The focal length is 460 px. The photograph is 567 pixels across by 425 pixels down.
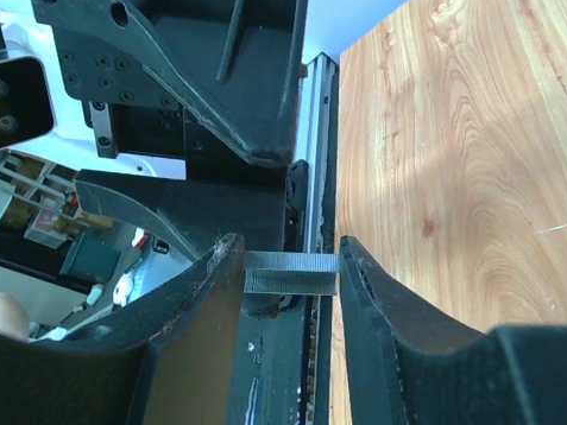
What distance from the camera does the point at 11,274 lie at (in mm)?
3639

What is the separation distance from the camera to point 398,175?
17.76 inches

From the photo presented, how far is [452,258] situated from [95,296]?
3.697 meters

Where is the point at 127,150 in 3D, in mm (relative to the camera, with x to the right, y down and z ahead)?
(-78, -32, 235)

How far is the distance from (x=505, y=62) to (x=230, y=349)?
1.283 ft

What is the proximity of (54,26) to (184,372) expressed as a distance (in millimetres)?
149

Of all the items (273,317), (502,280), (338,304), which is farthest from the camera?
(273,317)

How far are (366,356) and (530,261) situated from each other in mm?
274

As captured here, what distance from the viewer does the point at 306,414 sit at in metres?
0.422

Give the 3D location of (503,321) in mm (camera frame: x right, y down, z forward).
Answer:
(148, 73, 306)

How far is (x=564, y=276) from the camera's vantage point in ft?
0.937

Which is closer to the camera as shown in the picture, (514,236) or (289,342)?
(514,236)

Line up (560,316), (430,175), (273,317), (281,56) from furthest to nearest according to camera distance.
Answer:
(273,317)
(430,175)
(560,316)
(281,56)

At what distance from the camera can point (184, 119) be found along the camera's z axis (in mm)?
208

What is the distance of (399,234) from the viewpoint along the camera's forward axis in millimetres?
416

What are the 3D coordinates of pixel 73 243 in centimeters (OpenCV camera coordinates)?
(-158.4, 23.3, 360.0)

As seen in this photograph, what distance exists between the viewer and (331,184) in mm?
543

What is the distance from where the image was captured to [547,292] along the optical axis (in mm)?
290

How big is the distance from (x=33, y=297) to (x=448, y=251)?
399.4 cm

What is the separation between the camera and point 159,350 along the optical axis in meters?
0.066

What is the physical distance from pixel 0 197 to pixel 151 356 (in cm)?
448.8

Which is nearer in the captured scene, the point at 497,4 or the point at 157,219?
the point at 157,219

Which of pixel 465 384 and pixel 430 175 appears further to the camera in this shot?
pixel 430 175
